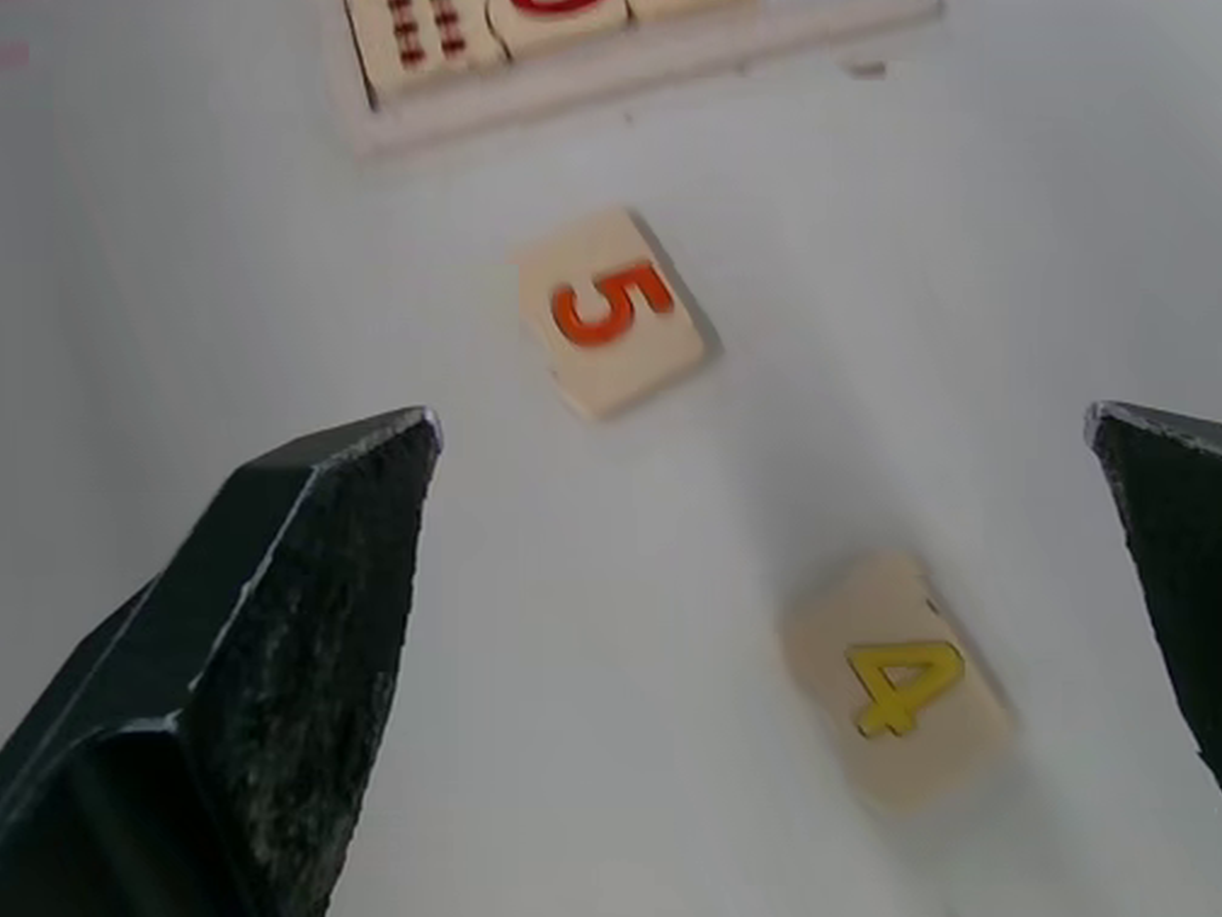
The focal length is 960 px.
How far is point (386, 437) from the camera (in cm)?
9.0
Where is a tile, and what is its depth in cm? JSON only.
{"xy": [908, 702], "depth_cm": 16.3}
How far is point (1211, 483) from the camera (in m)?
0.082
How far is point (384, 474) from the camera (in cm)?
8.7
